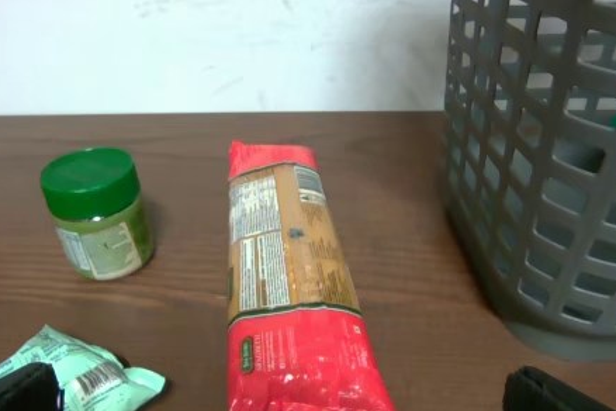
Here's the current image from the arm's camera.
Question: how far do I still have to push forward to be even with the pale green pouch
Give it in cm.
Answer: About 11 cm.

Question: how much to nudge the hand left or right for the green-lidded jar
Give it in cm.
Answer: 13 cm to the left.

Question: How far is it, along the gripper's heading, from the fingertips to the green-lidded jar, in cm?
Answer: About 23 cm.

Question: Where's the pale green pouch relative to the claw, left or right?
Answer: Left.

